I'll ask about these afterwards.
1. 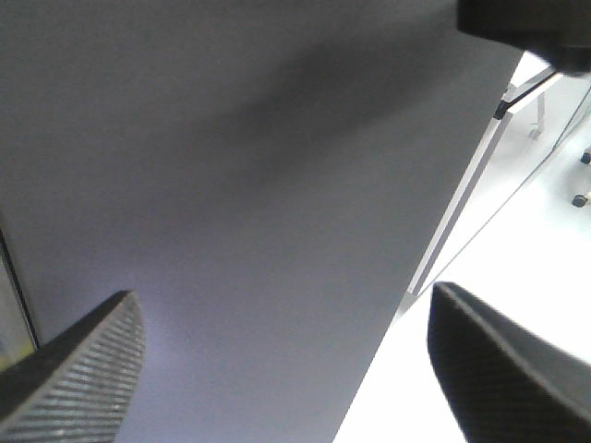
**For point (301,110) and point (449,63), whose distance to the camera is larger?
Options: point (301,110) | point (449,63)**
point (449,63)

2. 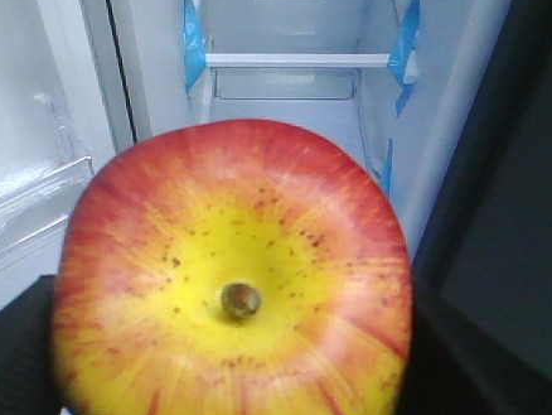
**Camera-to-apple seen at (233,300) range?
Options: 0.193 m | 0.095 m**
0.095 m

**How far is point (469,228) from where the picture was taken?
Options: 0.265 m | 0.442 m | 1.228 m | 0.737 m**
0.737 m

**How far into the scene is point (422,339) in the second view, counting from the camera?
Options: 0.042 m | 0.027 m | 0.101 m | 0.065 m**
0.101 m

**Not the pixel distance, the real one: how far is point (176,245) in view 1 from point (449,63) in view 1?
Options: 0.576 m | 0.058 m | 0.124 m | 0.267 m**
0.267 m

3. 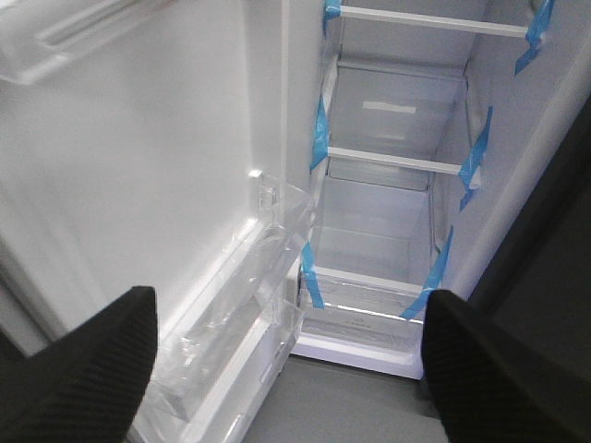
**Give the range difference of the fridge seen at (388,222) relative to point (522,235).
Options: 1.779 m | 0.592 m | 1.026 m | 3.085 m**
0.592 m

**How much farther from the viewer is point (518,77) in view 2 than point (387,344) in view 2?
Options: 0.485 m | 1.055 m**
0.485 m

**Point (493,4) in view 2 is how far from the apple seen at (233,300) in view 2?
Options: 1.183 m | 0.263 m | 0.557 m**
0.557 m

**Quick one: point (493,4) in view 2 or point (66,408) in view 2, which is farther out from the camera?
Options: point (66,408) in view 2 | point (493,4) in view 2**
point (493,4) in view 2

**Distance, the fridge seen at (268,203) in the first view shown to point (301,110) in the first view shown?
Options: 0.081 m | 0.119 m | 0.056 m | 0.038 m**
0.081 m

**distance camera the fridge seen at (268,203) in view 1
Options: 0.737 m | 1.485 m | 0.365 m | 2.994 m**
0.365 m

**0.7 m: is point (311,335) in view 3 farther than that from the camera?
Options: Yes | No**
Yes

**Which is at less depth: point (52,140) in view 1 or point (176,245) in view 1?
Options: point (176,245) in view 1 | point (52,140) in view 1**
point (52,140) in view 1

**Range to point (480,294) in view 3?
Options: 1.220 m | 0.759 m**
0.759 m

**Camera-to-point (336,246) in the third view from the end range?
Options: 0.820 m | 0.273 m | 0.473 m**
0.473 m

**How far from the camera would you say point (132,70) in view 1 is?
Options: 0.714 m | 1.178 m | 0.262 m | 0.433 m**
0.262 m

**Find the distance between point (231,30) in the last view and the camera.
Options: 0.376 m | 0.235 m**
0.376 m

